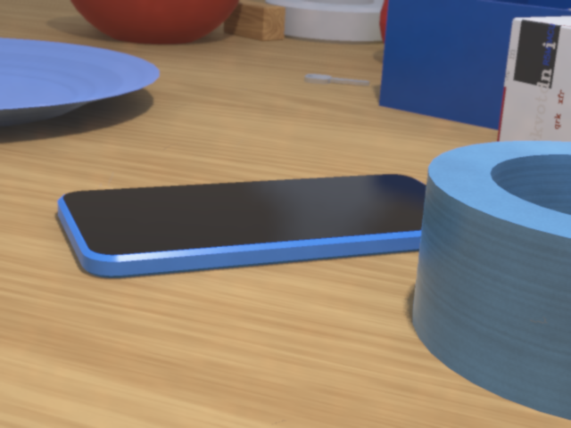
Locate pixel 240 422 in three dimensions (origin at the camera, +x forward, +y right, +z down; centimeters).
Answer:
(22.5, -1.1, 5.1)

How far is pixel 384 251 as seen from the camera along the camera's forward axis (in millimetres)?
340

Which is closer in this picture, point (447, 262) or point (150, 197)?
point (447, 262)

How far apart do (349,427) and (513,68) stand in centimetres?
26.0

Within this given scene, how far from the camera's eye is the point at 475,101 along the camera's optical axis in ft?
1.85

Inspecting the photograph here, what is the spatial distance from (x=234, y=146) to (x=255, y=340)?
0.746ft

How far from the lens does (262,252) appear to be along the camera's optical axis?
1.055ft

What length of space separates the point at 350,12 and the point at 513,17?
353 mm

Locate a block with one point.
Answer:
[256, 21]

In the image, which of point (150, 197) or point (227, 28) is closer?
point (150, 197)

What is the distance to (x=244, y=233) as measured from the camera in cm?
33.1

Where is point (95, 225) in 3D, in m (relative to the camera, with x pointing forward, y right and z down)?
(0.330, -0.068, 0.004)

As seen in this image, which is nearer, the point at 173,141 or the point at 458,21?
the point at 173,141

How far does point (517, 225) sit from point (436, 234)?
0.03 metres

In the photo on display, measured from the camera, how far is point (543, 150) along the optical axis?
0.31m

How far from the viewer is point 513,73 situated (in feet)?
1.43

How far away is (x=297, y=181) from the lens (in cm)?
39.8

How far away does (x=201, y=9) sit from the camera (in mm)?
782
